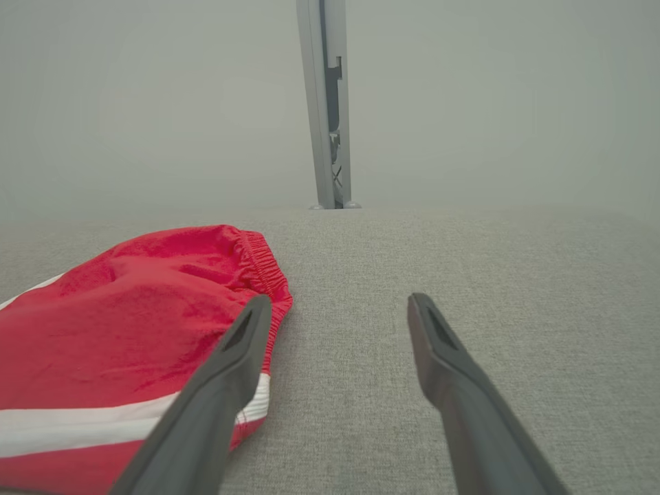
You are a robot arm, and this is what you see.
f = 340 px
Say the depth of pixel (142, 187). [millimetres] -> 731mm
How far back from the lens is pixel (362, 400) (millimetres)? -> 180mm
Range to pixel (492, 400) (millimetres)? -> 66mm
